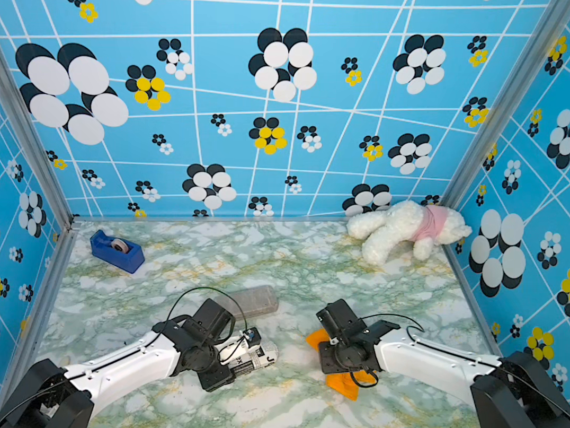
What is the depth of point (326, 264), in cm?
111.8
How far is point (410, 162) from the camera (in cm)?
110.6
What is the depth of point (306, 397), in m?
0.879
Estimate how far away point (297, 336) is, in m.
0.972
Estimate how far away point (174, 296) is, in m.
1.047
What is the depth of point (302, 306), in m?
1.033
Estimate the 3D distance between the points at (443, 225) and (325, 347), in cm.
54.1
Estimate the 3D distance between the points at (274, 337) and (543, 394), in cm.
57.9
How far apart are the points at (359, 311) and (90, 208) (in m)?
0.869
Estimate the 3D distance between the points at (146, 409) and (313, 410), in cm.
37.0
